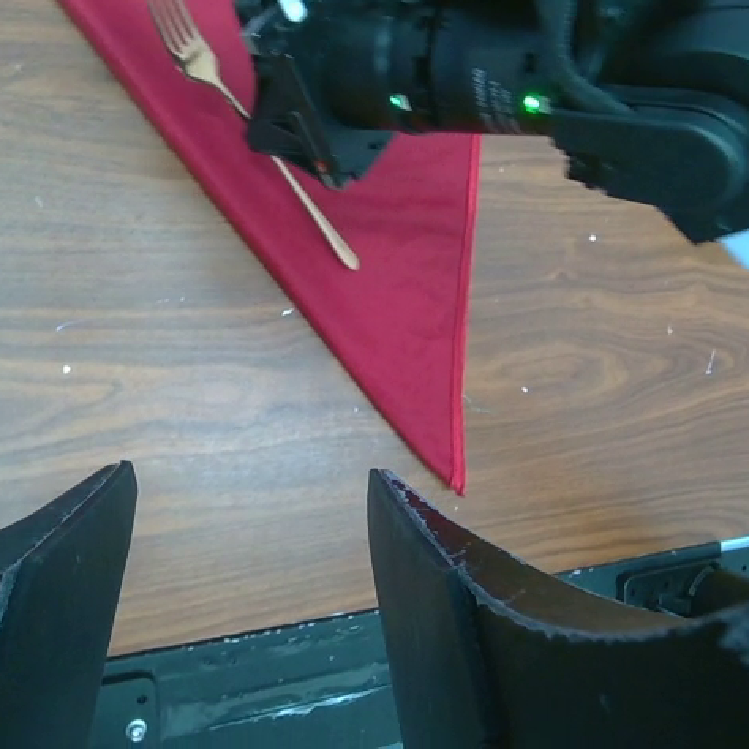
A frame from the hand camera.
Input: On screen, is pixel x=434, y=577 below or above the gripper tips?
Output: below
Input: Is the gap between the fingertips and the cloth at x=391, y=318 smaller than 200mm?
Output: no
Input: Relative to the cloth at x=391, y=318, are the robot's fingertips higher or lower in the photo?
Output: lower
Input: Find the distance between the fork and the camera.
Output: 348mm
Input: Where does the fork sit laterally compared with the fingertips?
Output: left 48mm
